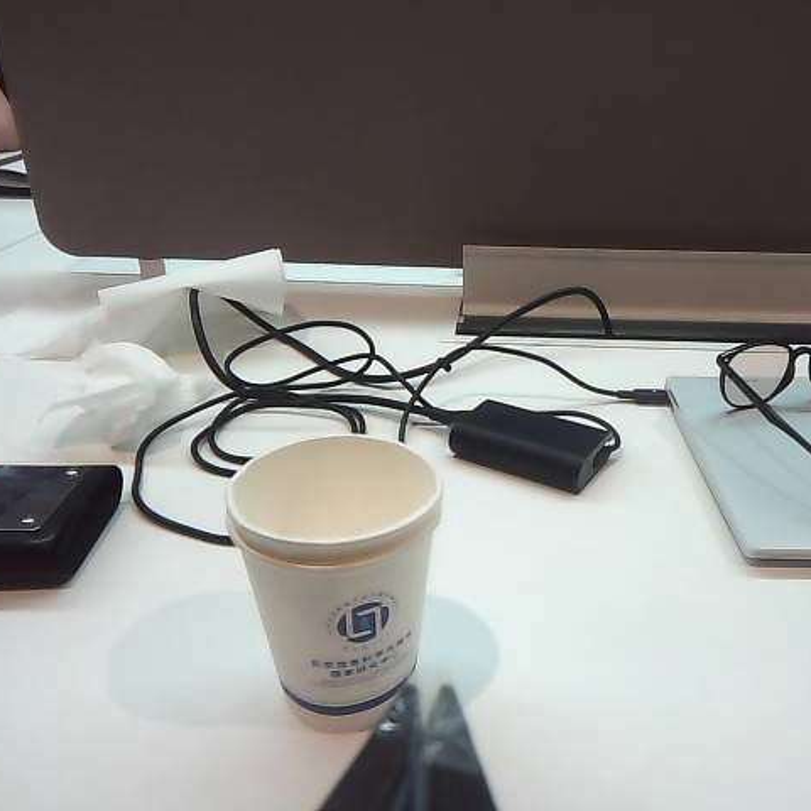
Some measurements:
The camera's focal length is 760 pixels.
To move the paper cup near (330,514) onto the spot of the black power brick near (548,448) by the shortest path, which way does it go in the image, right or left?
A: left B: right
B
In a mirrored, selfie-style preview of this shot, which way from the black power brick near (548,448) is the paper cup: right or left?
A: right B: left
A
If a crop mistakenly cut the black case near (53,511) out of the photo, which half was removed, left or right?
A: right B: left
B
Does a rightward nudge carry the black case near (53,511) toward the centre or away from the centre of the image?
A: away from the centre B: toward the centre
B
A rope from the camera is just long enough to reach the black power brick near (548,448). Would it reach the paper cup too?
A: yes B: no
A
